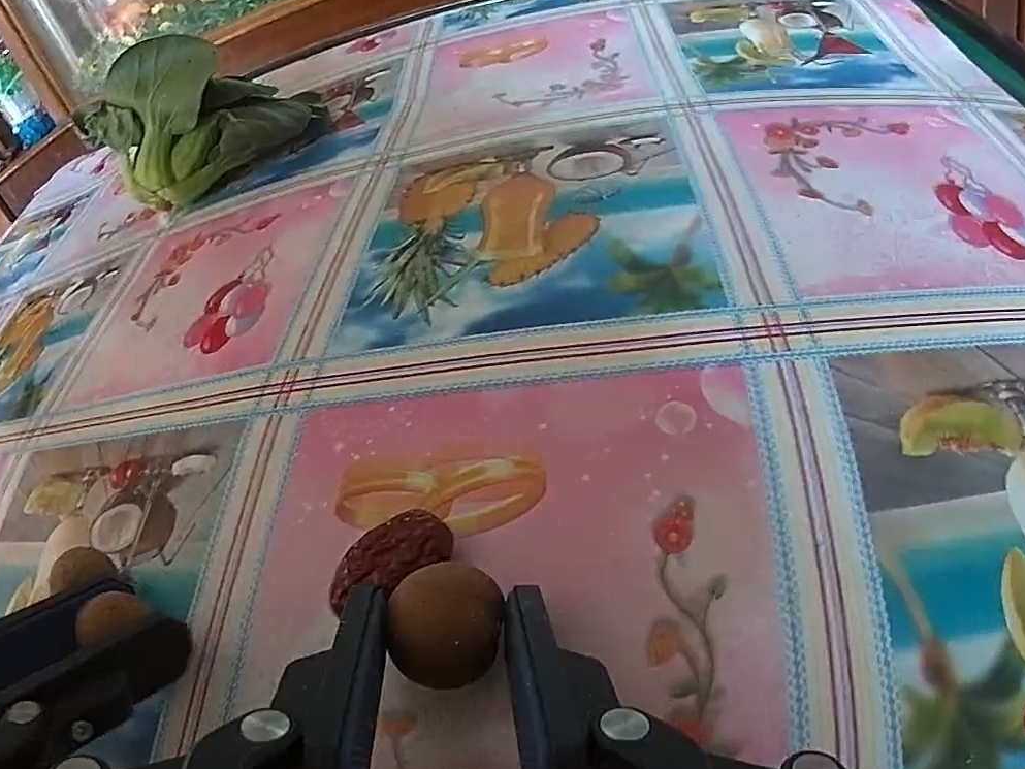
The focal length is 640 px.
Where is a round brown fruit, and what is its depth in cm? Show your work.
Location: (448, 606)
Edges: (440, 690), (447, 561)
Span in pixels = sqrt((447 - 440)**2 + (690 - 561)**2) = 129 px
True span ~ 2.4 cm
Distance = focal length * true span / span in pixels = 640 * 2.4 / 129 = 11.9 cm
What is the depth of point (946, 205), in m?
0.15
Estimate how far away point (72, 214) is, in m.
0.43
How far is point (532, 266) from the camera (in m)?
0.19
